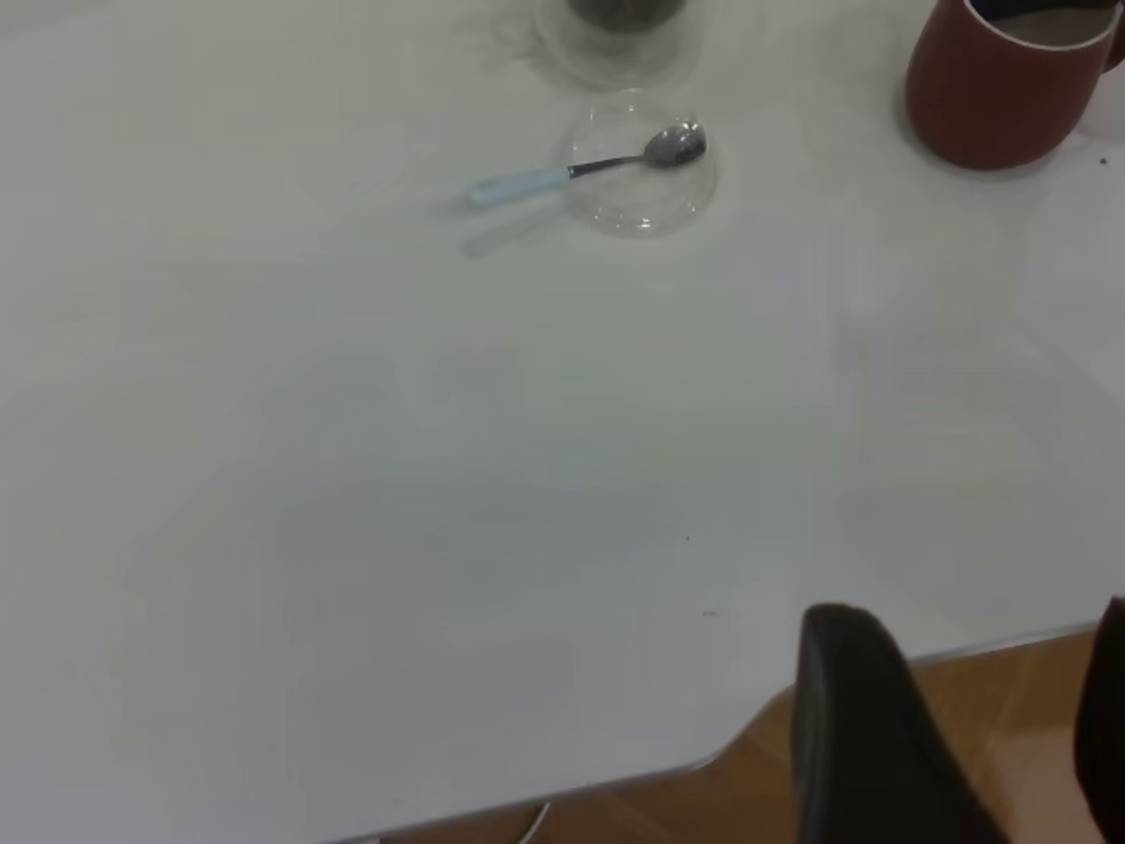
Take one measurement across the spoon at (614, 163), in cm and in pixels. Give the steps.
Physical span ≈ 12.9 cm
Edge pixels: (475, 205), (706, 136)
Span in pixels = sqrt((706 - 475)^2 + (205 - 136)^2) = 241 px
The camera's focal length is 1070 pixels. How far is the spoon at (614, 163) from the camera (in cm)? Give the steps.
Distance from the camera = focal length * physical span / span in pixels = 1070 * 12.9 / 241 = 57.3 cm
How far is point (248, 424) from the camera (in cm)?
51.0
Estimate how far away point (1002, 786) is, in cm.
124.3
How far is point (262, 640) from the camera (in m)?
0.466
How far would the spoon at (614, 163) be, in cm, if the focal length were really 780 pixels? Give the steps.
Distance from the camera = focal length * physical span / span in pixels = 780 * 12.9 / 241 = 41.8 cm
